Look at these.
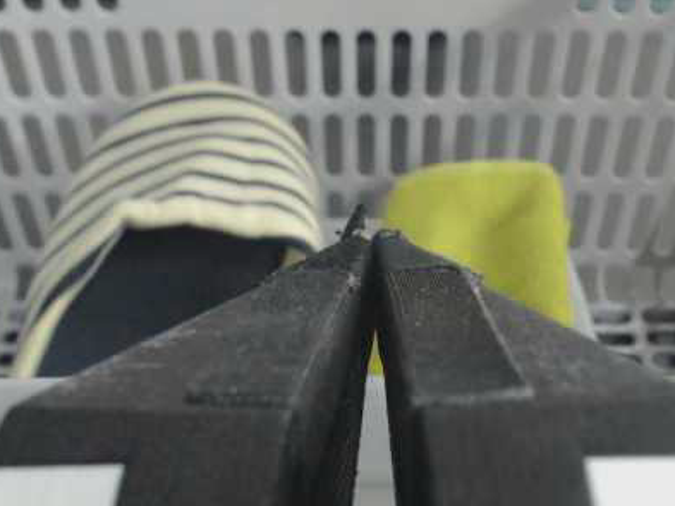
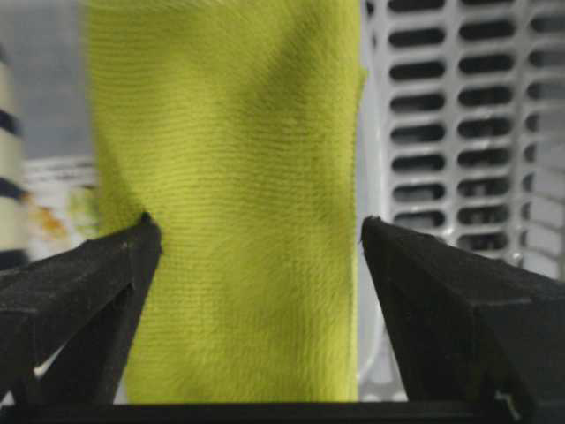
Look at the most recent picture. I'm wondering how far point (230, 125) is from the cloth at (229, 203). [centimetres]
2.0 cm
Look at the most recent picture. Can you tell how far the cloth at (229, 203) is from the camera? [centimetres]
14.9 cm
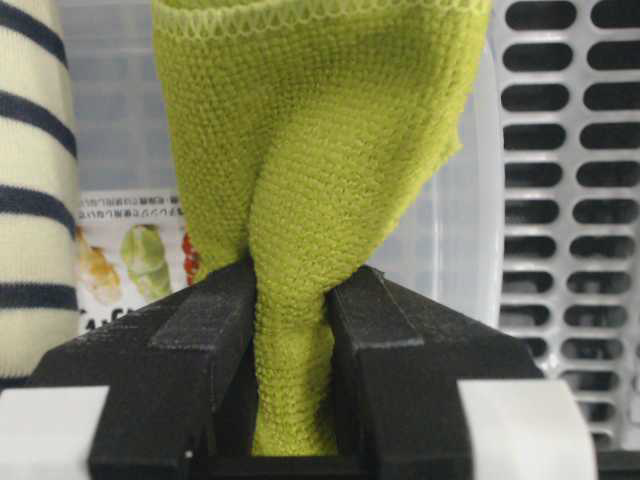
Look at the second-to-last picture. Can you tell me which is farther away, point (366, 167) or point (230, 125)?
point (366, 167)
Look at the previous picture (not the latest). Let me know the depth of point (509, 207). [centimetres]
25.6 cm
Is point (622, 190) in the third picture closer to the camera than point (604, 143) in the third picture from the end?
yes
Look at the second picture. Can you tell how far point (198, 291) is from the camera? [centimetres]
15.8 cm
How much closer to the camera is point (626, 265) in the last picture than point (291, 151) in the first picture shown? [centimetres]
28.5 cm
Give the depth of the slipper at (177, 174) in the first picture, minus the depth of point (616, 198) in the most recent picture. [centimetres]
24.7 cm
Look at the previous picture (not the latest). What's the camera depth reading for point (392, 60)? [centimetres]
23.0 cm
